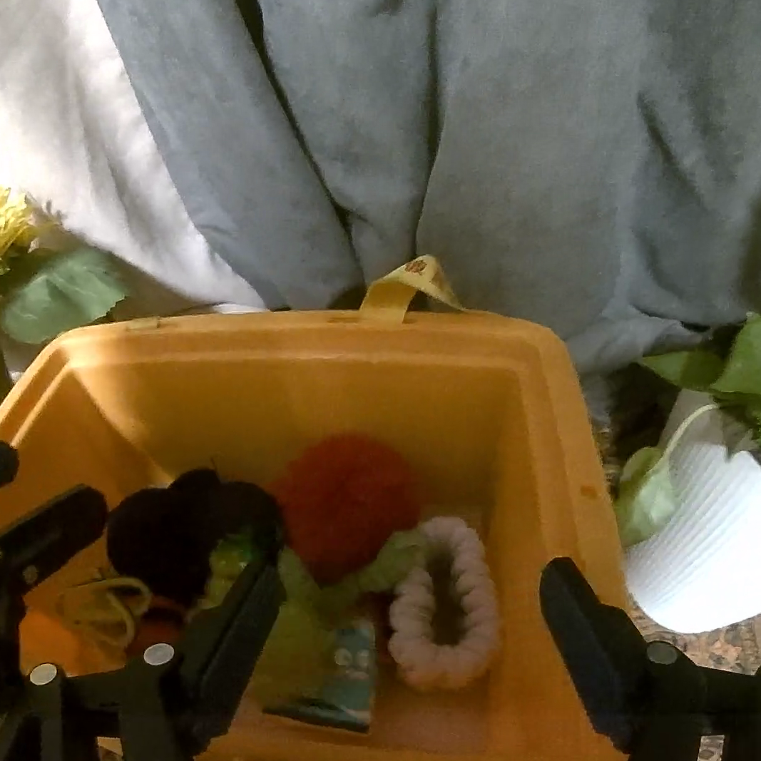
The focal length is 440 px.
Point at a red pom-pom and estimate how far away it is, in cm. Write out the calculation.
Location: (345, 498)
Edges: (288, 542), (403, 457)
Size in the image = sqrt((403 - 288)^2 + (542 - 457)^2) = 143 px
Physical size: about 7.2 cm
Depth = focal length * physical size / size in the image = 440 * 7.2 / 143 = 22.2 cm
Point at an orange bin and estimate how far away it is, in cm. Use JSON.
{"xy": [289, 384], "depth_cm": 21.2}
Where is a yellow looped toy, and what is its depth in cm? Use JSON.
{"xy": [108, 610], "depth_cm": 15.9}
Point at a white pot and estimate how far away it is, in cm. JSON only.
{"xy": [752, 519], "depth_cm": 13.7}
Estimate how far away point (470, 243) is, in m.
0.21
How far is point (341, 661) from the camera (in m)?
0.19
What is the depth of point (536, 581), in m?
0.15
